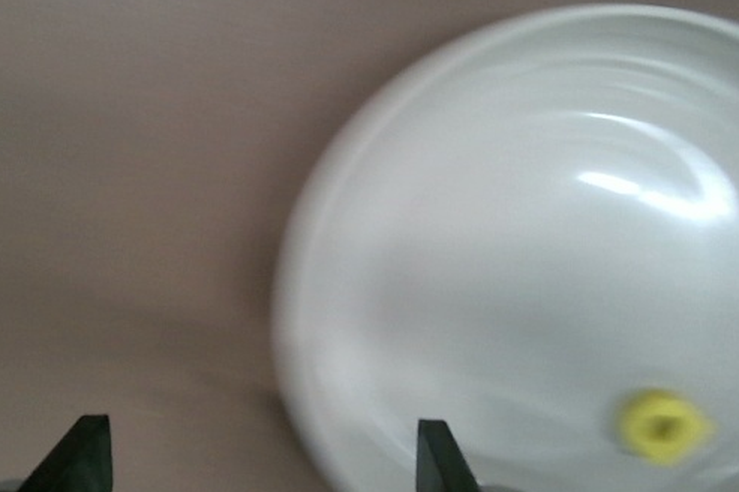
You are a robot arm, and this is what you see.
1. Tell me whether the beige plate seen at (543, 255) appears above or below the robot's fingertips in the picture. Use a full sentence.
The beige plate seen at (543, 255) appears above the robot's fingertips in the picture.
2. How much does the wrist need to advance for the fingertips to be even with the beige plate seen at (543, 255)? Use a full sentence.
Along the gripper's pointing direction, the beige plate seen at (543, 255) lies ahead of the fingertips by 4.4 cm.
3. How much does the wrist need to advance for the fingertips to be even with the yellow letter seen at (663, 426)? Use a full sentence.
Along the gripper's pointing direction, the yellow letter seen at (663, 426) lies ahead of the fingertips by 4.1 cm.
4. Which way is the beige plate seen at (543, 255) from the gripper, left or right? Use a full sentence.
From the hand's current position, the beige plate seen at (543, 255) is to the right.
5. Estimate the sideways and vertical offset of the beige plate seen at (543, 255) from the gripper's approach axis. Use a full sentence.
To line the gripper up with the beige plate seen at (543, 255) in its own frame, it should move 9.4 cm to the right and 4.4 cm up.
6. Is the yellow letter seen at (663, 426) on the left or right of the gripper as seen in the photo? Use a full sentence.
In the photo, the yellow letter seen at (663, 426) is found to the right of the gripper.
